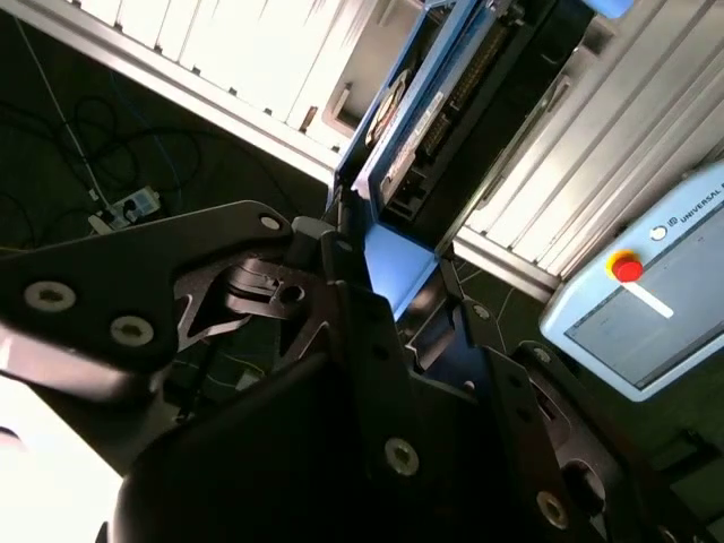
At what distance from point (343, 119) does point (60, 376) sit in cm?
41.5

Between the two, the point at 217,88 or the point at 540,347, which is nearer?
the point at 540,347

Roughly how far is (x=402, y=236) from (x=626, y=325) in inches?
20.91

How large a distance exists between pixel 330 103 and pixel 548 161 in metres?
0.24

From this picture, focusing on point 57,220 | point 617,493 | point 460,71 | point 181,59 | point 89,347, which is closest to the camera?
point 89,347

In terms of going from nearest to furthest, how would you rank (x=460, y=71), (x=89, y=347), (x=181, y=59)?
(x=89, y=347) < (x=460, y=71) < (x=181, y=59)

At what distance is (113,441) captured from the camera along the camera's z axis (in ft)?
0.20

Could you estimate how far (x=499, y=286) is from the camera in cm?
155.0

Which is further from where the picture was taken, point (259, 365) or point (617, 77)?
point (259, 365)

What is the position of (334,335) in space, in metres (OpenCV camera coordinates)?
(-0.005, 0.013, 0.087)

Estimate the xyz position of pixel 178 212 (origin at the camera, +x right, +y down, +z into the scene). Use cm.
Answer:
(-56.3, -17.7, 138.1)

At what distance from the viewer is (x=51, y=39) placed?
1171 millimetres

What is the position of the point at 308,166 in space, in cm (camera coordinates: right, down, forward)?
(-5.7, -11.2, 49.0)

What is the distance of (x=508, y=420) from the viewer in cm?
8.3

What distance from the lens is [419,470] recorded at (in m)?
0.06

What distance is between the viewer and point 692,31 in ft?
1.41

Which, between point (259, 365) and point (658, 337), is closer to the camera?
point (658, 337)

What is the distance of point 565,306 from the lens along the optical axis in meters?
0.53

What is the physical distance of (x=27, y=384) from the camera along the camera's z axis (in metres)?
0.06

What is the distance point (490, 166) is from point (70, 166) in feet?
4.97

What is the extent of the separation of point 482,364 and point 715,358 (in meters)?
2.05

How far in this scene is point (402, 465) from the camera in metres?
0.06

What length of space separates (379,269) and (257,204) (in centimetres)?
4.1
